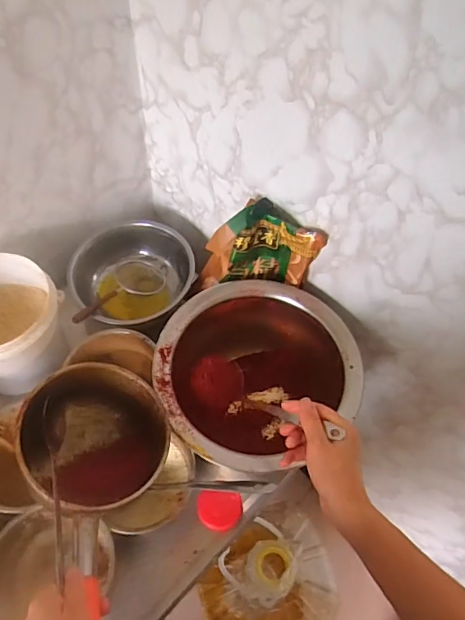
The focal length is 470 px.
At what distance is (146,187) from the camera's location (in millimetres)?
951

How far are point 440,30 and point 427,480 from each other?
2.516 ft

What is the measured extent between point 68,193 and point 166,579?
2.079 ft

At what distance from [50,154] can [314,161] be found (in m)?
0.417

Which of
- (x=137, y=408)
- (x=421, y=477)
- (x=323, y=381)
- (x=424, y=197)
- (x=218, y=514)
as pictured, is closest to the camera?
(x=424, y=197)

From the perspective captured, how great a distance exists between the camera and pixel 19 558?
1.998 feet

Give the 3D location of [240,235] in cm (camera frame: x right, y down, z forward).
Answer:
(1.1, -10.9, 68.5)

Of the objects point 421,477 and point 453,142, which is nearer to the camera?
point 453,142

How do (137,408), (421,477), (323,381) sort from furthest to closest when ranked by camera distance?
1. (421,477)
2. (323,381)
3. (137,408)

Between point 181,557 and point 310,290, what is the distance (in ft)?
1.480

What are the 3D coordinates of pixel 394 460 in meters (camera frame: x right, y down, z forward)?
(0.322, 0.299, 0.925)

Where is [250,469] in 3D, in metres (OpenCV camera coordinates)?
(0.024, 0.210, 0.613)

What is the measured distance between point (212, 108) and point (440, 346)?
0.466 m

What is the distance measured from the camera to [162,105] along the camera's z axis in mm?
765

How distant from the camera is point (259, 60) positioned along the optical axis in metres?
0.561

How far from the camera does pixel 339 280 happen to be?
0.711 meters

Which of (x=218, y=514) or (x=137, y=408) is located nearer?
(x=137, y=408)

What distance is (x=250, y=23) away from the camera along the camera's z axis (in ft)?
1.768

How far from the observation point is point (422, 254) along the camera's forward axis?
56.5cm

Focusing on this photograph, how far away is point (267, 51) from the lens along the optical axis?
544 mm

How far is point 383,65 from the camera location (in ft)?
1.500

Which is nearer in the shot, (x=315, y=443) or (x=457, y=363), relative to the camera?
(x=315, y=443)

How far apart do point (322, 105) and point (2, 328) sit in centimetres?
60.6
